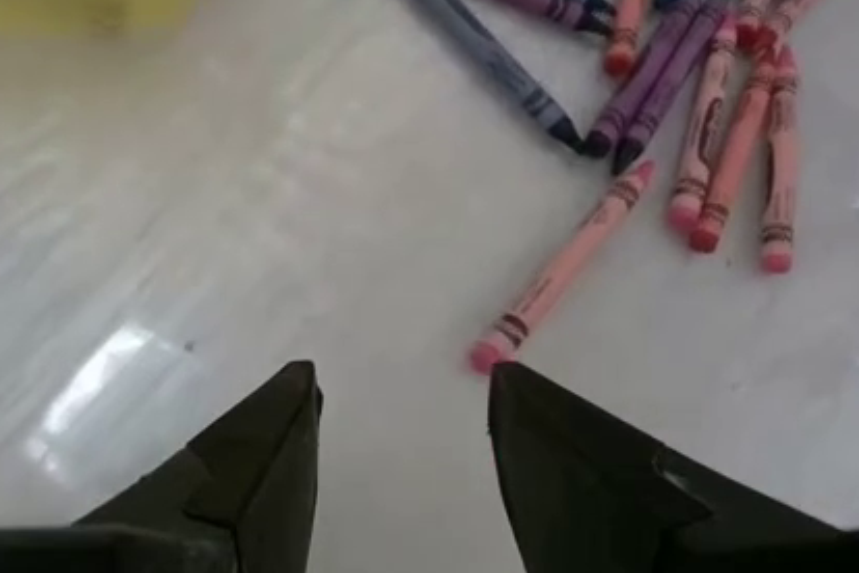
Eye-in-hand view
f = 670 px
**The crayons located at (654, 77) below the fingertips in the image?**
no

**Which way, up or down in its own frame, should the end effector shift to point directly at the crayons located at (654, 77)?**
up

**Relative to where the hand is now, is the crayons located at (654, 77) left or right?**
right

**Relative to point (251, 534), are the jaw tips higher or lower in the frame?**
higher

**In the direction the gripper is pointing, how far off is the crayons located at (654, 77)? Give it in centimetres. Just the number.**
14.0

